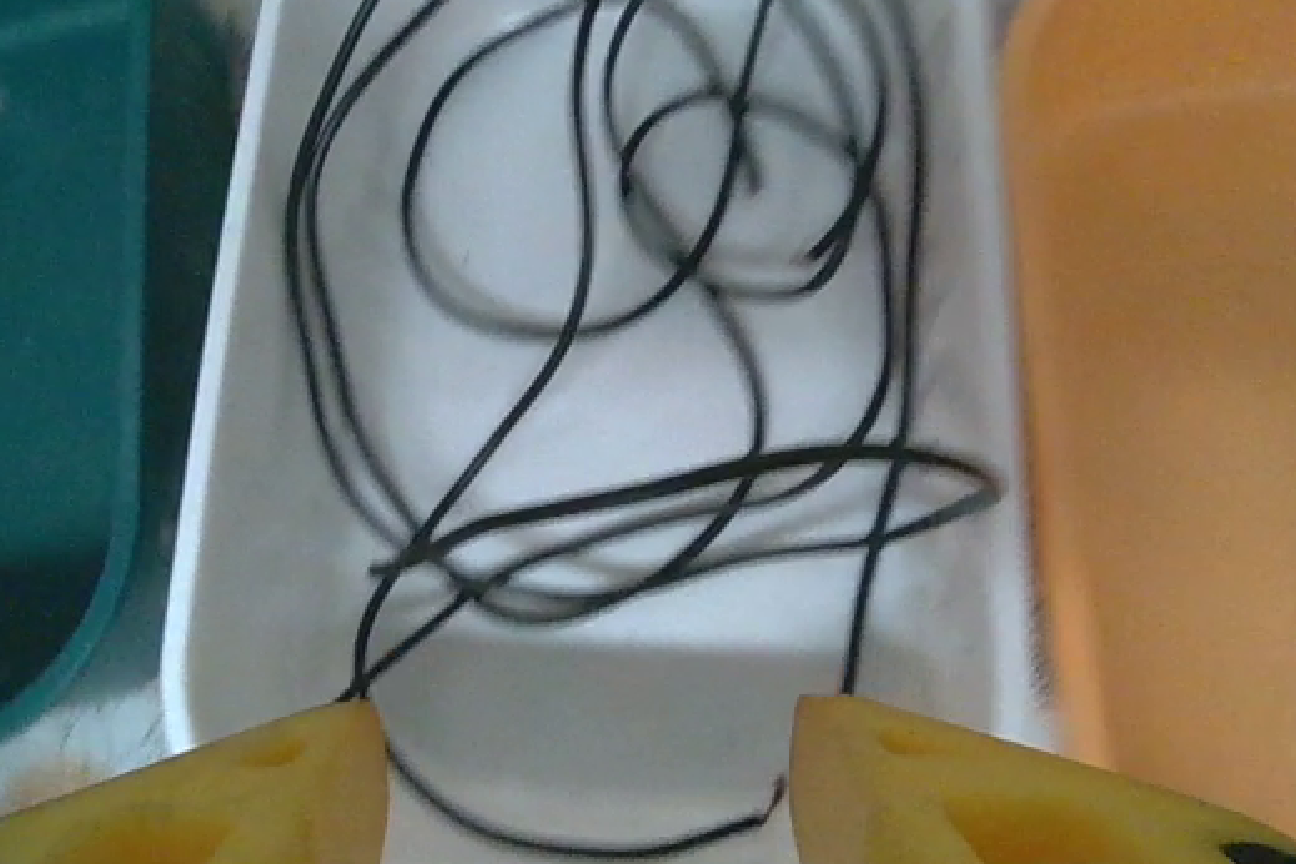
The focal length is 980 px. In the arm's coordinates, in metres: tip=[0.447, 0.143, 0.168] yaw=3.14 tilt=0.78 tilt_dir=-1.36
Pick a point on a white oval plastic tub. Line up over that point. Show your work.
White oval plastic tub: pixel (638, 725)
Where the gripper would land: (710, 716)
Error right in the picture ~ -0.018 m
Error up in the picture ~ -0.001 m
Picture right, in the arm's axes = (cos(yaw), sin(yaw)) = (cos(3.14), sin(3.14)) = (-1.000, 0.002)
Picture up, in the arm's axes = (-sin(yaw), cos(yaw)) = (-0.002, -1.000)
Move = error right * picture right + error up * picture up = -0.018 * (-1.000, 0.002) + (-0.001) * (-0.002, -1.000) = (0.018, 0.001) m
Goal = tip + move = (0.447, 0.143) + (0.018, 0.001) = (0.465, 0.144) m
Length of the move = sqrt(0.018**2 + 0.001**2) = 0.018 m
Lined up already (within 0.02 m)? 0.018 < 0.02, so yes
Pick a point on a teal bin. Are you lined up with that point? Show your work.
Teal bin: pixel (1, 78)
Where the gripper would land: (710, 716)
Error right in the picture ~ -0.223 m
Error up in the picture ~ 0.206 m
Picture right, in the arm's axes = (cos(yaw), sin(yaw)) = (cos(3.14), sin(3.14)) = (-1.000, 0.002)
Picture up, in the arm's axes = (-sin(yaw), cos(yaw)) = (-0.002, -1.000)
Move = error right * picture right + error up * picture up = -0.223 * (-1.000, 0.002) + 0.206 * (-0.002, -1.000) = (0.223, -0.206) m
Goal = tip + move = (0.447, 0.143) + (0.223, -0.206) = (0.670, -0.063) m
Length of the move = sqrt(0.223**2 + (-0.206)**2) = 0.304 m
Lined up (within 0.02 m)? 0.304 >= 0.02, so no
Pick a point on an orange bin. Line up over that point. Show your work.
Orange bin: pixel (1187, 58)
Where the gripper would land: (710, 716)
Error right in the picture ~ 0.125 m
Error up in the picture ~ 0.146 m
Picture right, in the arm's axes = (cos(yaw), sin(yaw)) = (cos(3.14), sin(3.14)) = (-1.000, 0.002)
Picture up, in the arm's axes = (-sin(yaw), cos(yaw)) = (-0.002, -1.000)
Move = error right * picture right + error up * picture up = 0.125 * (-1.000, 0.002) + 0.146 * (-0.002, -1.000) = (-0.125, -0.146) m
Goal = tip + move = (0.447, 0.143) + (-0.125, -0.146) = (0.322, -0.003) m
Length of the move = sqrt((-0.125)**2 + (-0.146)**2) = 0.192 m
Lined up already (within 0.02 m)? 0.192 >= 0.02, so no
